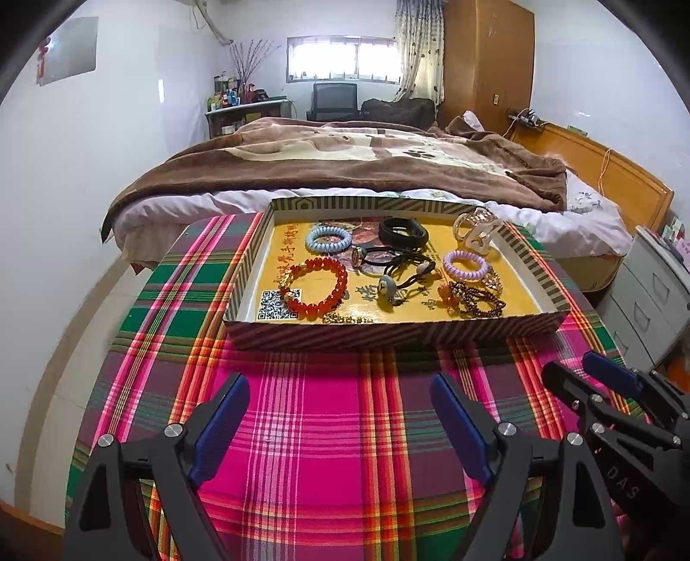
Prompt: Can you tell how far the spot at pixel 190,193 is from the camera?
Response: 54.1 cm

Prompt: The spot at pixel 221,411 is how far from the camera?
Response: 8.3 cm

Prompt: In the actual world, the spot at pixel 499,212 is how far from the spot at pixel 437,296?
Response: 49.8 cm

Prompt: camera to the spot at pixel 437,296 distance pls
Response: 25.1 cm

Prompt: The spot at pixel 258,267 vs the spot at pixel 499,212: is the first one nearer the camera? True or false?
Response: True

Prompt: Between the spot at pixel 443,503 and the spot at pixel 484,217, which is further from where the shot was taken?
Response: The spot at pixel 484,217

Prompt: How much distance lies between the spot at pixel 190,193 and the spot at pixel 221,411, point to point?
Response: 64.4 cm

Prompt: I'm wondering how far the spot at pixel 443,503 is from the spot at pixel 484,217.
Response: 31.6 cm

